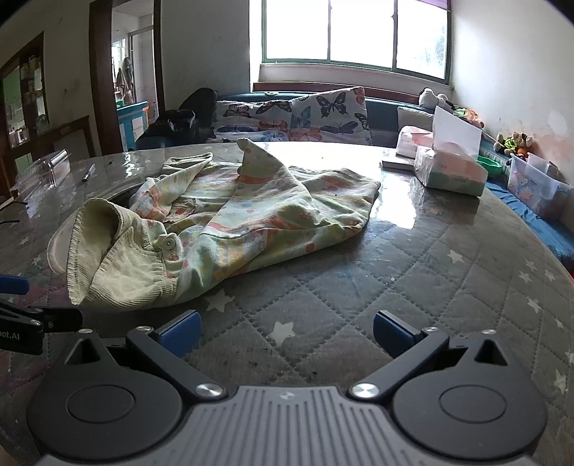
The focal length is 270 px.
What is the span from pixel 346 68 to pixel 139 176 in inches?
98.19

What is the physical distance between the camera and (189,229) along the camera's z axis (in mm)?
272

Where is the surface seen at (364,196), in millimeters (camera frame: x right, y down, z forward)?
(100, -68, 328)

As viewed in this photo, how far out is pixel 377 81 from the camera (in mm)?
2163

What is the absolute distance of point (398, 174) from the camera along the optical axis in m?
0.440

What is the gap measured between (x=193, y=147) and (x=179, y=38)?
1889 millimetres

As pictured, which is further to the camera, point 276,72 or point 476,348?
point 276,72

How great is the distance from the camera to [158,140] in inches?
52.58

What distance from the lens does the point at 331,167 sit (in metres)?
0.452

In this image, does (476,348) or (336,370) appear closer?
(476,348)

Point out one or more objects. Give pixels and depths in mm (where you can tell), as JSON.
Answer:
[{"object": "grey quilted star cover", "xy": [431, 280], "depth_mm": 219}, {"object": "garment", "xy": [251, 215]}]

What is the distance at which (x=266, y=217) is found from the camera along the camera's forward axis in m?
0.251

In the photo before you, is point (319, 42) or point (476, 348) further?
point (319, 42)

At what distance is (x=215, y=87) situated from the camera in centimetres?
181.6

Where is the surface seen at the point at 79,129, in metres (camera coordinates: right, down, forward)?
(-2.111, -1.220, 1.891)

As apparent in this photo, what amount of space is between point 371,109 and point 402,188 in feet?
5.592

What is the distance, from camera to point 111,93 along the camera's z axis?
1.926 m

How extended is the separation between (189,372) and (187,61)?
2385mm
